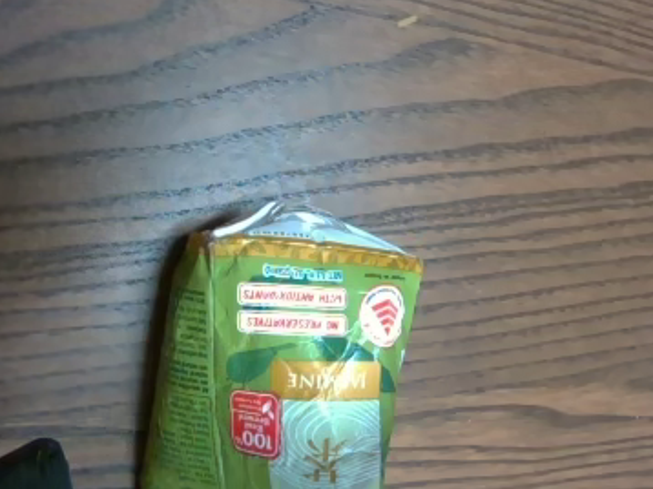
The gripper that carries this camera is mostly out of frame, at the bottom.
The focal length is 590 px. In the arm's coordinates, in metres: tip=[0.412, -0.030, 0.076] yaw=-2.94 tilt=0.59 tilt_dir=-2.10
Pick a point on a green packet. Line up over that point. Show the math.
Green packet: pixel (292, 300)
Spot straight below the gripper: (294, 412)
Gap right in the image ≈ 0.000 m
Gap up in the image ≈ 0.025 m
Image right, in the arm's axes = (cos(yaw), sin(yaw)) = (cos(-2.94), sin(-2.94)) = (-0.980, -0.200)
Image up, in the arm's axes = (-sin(yaw), cos(yaw)) = (0.200, -0.980)
Move = gap right × image right + gap up × image up = 0.000 × (-0.980, -0.200) + 0.025 × (0.200, -0.980) = (0.005, -0.025) m
Goal = tip + move = (0.412, -0.030) + (0.005, -0.025) = (0.417, -0.055) m
Length of the move = √(0.005² + (-0.025)²) = 0.025 m
Already lined up (within 0.02 m)? 0.025 ≥ 0.02, so no
